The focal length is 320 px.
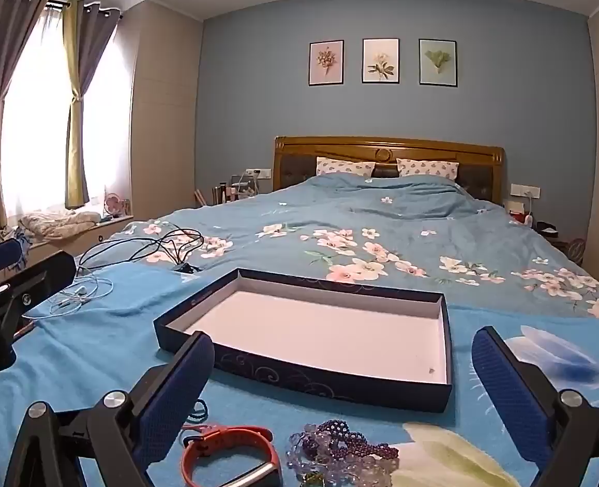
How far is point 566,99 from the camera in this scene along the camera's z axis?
5.291 feet

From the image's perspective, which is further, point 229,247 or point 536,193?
point 536,193

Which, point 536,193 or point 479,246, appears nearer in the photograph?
point 479,246

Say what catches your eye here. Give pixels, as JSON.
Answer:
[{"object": "red watch band", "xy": [230, 467]}]

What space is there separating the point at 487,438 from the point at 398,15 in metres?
2.75

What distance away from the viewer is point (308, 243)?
2.686 ft

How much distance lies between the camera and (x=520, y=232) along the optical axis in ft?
3.70

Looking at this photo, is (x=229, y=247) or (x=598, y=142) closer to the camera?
(x=229, y=247)

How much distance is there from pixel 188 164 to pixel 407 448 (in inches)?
123.40

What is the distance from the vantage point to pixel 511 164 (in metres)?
1.95

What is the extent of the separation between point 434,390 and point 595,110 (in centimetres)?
281.0

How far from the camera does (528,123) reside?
181.3cm

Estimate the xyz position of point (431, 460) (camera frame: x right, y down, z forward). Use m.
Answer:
(0.087, 0.155, 0.172)

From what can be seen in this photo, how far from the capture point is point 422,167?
6.621 feet

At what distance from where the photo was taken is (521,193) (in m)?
1.97

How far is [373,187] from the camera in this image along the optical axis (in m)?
2.02

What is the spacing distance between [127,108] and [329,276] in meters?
2.44

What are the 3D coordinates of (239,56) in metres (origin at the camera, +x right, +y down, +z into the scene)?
(-0.612, -1.739, 2.586)
